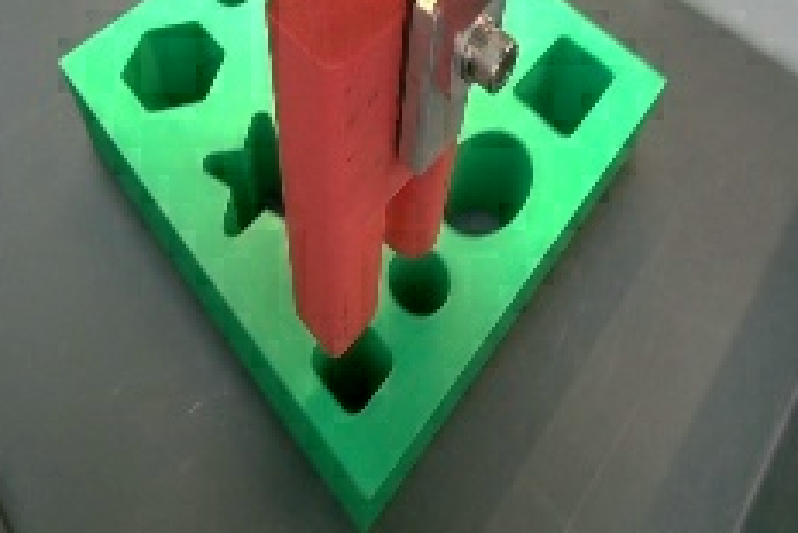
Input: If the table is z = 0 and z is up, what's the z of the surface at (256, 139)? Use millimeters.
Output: 40 millimeters.
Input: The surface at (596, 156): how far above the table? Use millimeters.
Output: 49 millimeters.
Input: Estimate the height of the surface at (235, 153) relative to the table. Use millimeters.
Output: 48 millimeters.
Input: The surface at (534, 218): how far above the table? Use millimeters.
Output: 49 millimeters.
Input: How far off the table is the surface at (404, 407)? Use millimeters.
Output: 49 millimeters.
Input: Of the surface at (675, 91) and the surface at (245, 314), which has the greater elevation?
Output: The surface at (245, 314).
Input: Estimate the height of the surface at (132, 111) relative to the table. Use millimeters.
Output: 50 millimeters.
